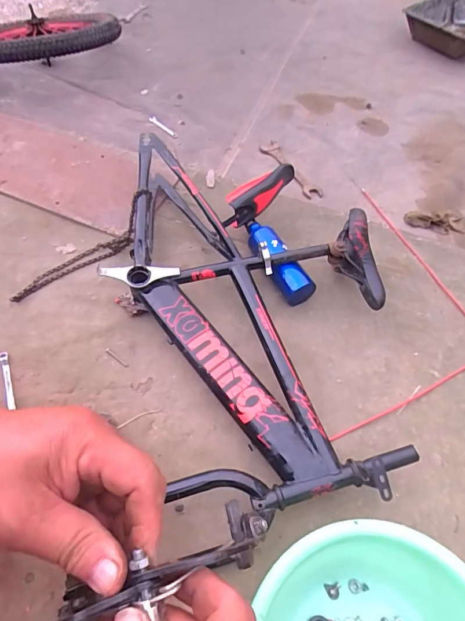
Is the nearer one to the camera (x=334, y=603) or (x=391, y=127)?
(x=334, y=603)

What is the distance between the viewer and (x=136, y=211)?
876 mm

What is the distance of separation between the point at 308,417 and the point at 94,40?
107.7cm

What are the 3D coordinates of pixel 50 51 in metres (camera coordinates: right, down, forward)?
(-0.479, -0.680, 1.083)

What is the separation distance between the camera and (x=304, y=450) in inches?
26.36

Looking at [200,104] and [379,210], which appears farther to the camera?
[200,104]

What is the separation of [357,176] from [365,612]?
3.109ft

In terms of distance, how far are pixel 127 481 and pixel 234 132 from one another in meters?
1.088

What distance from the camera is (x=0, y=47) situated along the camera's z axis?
1.086 meters

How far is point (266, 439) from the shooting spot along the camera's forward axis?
673 millimetres

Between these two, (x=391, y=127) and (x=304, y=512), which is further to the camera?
(x=391, y=127)

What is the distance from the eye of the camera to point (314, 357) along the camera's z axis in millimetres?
833

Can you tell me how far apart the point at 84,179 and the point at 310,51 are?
0.872 metres

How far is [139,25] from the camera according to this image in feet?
4.501

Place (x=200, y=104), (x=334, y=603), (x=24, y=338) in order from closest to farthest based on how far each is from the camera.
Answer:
1. (x=334, y=603)
2. (x=24, y=338)
3. (x=200, y=104)

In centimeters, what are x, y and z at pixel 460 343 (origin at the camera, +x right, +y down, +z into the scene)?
(48.4, 7.1, 87.4)

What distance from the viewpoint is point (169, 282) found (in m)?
0.817

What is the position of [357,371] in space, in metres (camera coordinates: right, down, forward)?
(0.250, 0.121, 0.824)

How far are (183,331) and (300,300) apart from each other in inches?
10.44

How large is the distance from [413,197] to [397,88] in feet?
1.598

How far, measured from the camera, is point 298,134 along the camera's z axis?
1.157 m

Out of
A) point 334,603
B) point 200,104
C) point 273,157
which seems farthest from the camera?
point 200,104

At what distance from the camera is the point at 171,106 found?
3.895ft
